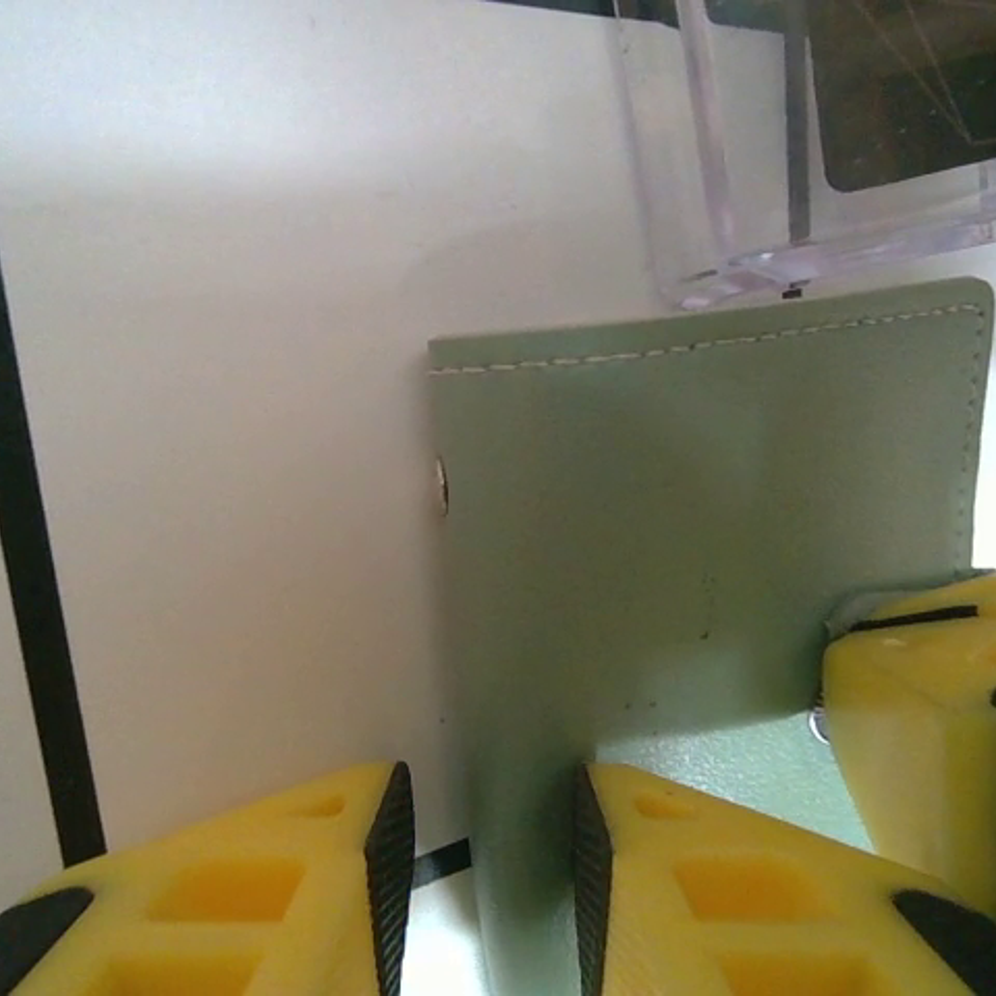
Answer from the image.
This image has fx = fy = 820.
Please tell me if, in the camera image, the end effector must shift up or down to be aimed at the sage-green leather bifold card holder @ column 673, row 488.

Up

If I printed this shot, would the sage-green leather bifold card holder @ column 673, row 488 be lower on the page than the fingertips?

No

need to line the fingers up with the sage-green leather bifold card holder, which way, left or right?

Right

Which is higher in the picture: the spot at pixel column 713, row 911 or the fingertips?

The fingertips

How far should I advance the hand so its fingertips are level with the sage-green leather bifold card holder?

1.2 centimeters

